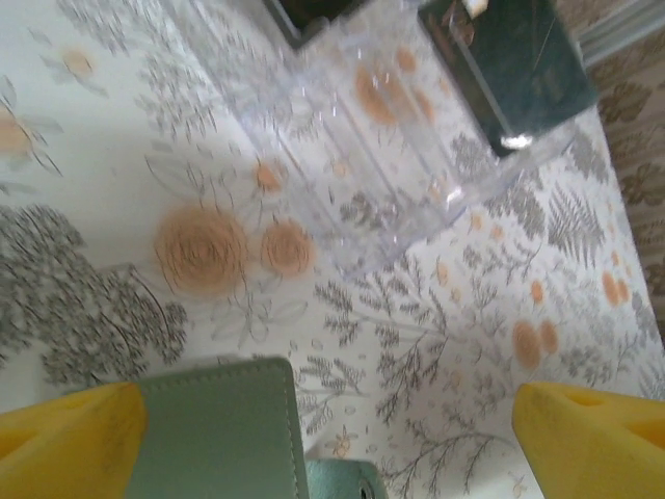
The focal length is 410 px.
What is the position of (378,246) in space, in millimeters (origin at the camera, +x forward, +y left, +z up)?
(240, -25, 2)

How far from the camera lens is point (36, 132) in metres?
0.15

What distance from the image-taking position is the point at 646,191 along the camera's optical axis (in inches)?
23.44

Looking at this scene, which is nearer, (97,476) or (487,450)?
(97,476)

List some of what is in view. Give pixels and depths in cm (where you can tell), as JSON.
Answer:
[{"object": "clear rack", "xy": [384, 135]}, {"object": "holder", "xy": [218, 432], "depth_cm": 14.9}]

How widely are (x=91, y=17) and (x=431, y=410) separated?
0.841 feet

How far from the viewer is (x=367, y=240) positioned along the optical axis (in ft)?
0.77

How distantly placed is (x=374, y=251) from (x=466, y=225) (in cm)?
10.3

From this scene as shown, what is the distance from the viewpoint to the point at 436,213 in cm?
28.5

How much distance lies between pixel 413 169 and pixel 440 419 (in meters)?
0.16

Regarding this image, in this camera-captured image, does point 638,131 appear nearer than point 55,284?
No

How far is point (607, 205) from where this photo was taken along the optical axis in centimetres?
52.5

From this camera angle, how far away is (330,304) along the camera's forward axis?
20.8cm

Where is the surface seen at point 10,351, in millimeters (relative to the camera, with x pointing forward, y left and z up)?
(126, 103, -32)

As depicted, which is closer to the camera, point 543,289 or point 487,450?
point 487,450

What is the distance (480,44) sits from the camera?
19.6 cm

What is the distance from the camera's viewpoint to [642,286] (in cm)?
53.0

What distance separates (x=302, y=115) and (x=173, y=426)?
0.17m
